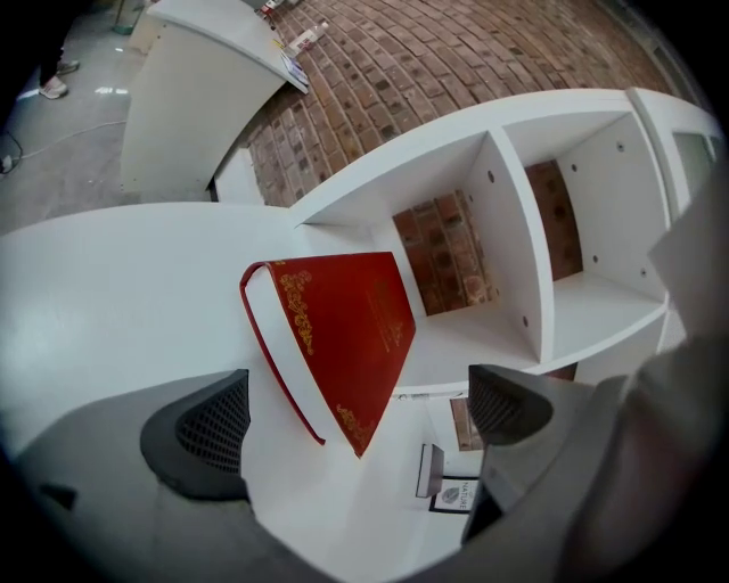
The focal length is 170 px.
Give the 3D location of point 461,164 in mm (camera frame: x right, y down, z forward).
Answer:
(124, -159, 176)

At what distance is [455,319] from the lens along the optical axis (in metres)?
0.331

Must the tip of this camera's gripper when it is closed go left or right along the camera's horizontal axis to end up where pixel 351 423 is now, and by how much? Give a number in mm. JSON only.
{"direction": "left", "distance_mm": 19}

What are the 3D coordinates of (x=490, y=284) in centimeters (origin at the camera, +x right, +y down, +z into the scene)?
(33.2, -1.2, 39.9)

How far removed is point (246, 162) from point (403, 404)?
1.069 metres

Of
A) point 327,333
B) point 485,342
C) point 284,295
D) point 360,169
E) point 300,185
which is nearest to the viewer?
point 284,295

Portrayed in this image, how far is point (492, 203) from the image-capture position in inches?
6.93

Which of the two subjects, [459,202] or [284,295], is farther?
[459,202]

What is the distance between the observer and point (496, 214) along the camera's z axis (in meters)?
0.180

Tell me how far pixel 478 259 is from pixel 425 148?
1.175 feet

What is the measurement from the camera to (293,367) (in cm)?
11.9

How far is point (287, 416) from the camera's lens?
0.440ft

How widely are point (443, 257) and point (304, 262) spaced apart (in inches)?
15.61

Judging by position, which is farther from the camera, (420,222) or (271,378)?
(420,222)

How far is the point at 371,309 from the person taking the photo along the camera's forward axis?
0.203m

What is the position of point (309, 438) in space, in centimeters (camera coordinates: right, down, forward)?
(-5.9, 15.9, 14.3)

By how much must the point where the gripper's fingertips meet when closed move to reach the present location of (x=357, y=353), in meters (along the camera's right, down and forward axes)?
(-0.016, 0.007, 0.044)

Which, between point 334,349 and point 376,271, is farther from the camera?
point 376,271

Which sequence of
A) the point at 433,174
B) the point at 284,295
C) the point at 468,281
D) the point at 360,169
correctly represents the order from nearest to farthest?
the point at 284,295, the point at 360,169, the point at 433,174, the point at 468,281

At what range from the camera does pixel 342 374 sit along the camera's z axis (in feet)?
0.424

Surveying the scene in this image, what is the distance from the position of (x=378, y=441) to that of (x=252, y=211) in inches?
14.94

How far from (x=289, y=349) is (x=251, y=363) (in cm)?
4.8

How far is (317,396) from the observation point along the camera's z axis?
11.3 cm

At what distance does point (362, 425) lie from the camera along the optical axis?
0.126 m

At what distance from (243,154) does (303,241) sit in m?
0.819

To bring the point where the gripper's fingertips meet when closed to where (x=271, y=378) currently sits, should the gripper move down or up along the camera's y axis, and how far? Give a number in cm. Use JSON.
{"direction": "down", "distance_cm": 2.9}

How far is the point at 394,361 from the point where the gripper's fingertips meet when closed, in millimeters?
115
